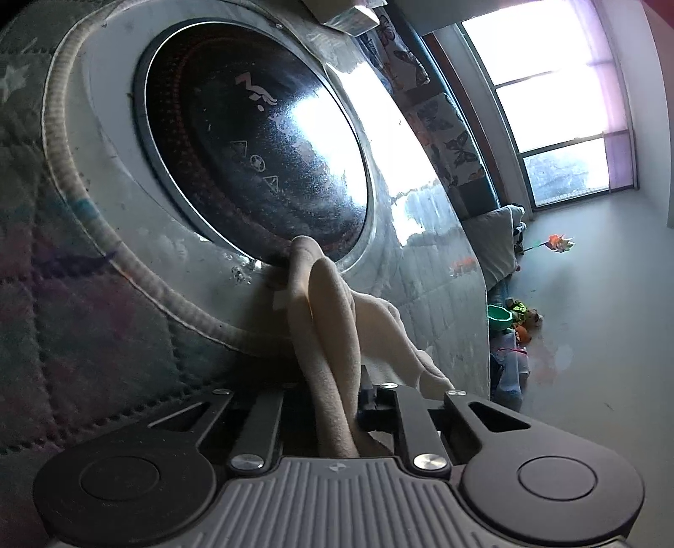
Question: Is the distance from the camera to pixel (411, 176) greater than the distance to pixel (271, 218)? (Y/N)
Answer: Y.

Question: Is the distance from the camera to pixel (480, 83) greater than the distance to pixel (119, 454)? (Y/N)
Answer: Y.

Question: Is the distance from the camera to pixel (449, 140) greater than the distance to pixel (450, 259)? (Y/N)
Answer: Y.

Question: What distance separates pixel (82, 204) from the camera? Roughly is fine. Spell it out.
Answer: Eighty-five millimetres.

